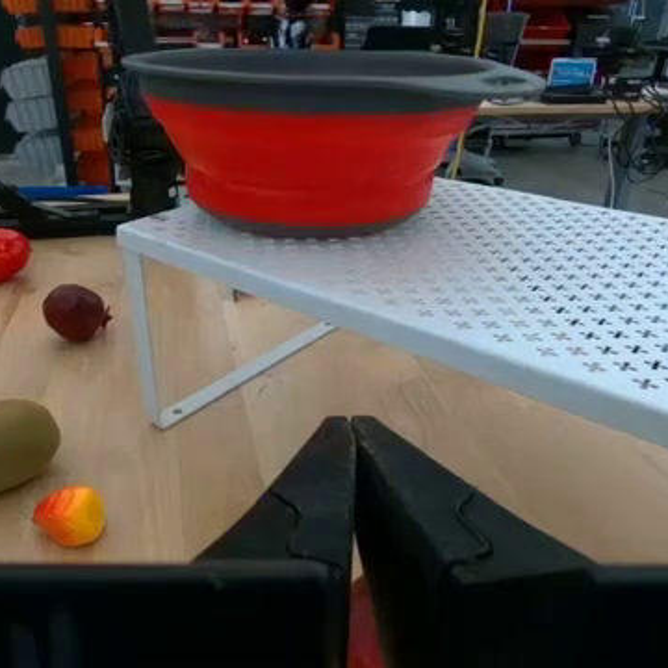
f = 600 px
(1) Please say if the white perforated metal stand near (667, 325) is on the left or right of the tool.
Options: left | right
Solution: right
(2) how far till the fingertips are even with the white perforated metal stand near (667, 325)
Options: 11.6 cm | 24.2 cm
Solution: 11.6 cm
